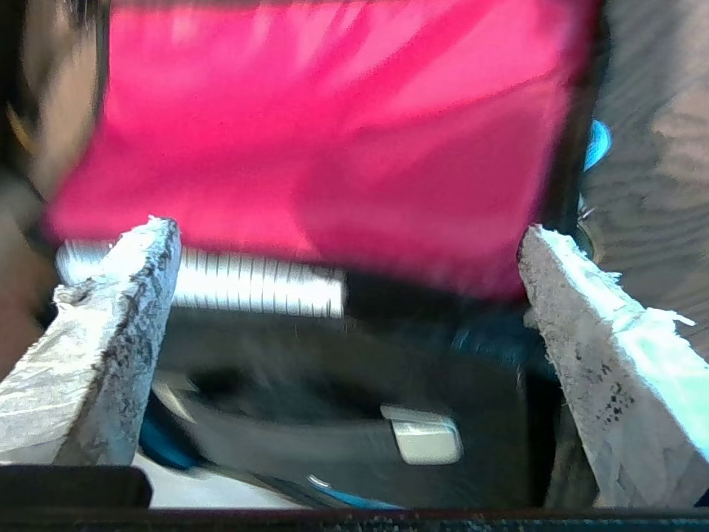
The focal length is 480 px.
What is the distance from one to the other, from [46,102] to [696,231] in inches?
17.85

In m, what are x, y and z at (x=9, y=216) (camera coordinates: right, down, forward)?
(-0.302, -0.044, 0.392)

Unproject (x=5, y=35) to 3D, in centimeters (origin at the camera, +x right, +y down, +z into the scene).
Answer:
(-22.4, -14.8, 28.6)

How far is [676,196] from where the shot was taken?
29.3cm

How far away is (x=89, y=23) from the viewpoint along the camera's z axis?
1.008 ft

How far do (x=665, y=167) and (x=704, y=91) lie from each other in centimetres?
4.3

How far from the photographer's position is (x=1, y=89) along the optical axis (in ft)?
1.031

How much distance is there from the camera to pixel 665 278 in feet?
1.053

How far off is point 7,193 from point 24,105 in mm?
91

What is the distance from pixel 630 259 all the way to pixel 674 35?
133 mm

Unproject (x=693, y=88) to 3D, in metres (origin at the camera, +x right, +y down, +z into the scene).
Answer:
(0.173, -0.091, 0.261)

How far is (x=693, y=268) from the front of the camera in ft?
1.019

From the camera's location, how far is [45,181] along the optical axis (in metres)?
0.395

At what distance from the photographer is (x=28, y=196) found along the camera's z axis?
1.313 ft

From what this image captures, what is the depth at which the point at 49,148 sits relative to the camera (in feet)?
1.235

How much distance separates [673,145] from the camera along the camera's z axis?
279 millimetres
